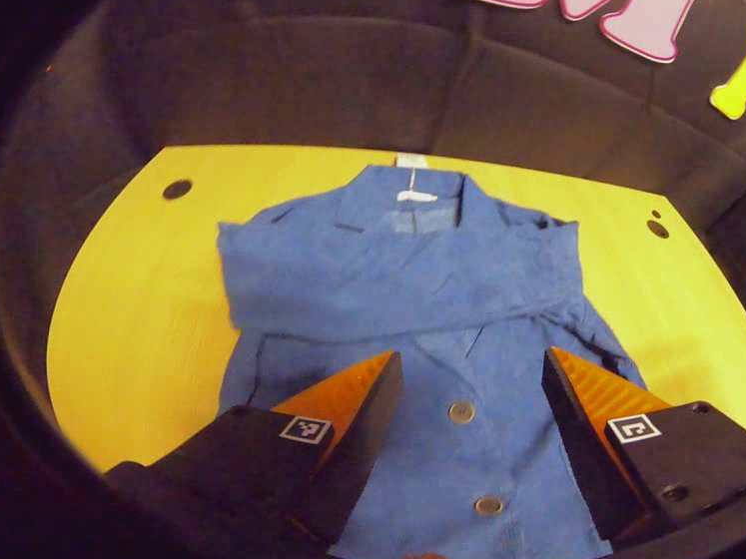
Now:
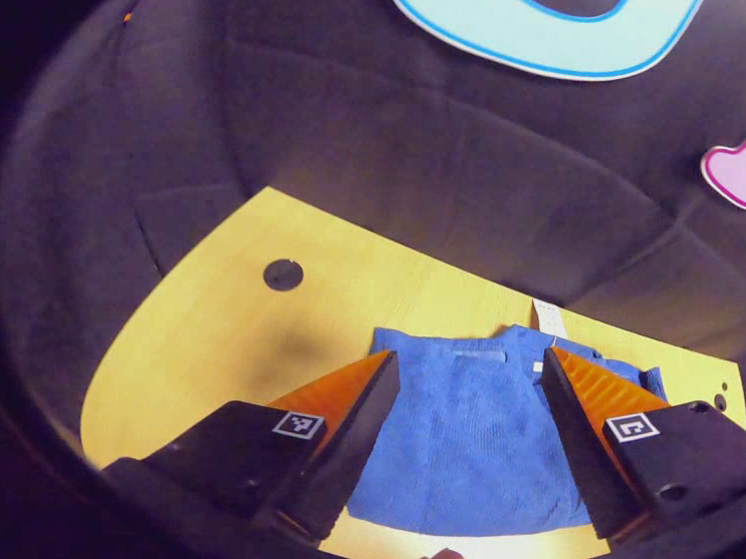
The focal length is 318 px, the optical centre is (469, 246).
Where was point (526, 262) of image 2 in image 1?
[366, 118]
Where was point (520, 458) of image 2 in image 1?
[389, 275]
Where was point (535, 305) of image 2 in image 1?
[399, 157]
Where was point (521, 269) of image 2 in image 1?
[371, 127]
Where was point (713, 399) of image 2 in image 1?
[647, 223]
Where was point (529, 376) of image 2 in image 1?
[391, 206]
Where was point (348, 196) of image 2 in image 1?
[216, 121]
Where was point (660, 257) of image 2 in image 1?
[479, 69]
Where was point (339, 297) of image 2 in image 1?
[216, 191]
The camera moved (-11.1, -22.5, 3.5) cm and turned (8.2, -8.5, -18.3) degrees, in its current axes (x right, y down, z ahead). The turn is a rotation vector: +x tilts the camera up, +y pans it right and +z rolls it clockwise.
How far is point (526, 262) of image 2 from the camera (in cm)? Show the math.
Same point in image 1: (366, 118)
Lens distortion: too large to triangulate
Depth ~ 47.4 cm
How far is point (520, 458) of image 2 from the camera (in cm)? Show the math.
Same point in image 1: (389, 275)
Lens distortion: too large to triangulate
Depth ~ 29.5 cm
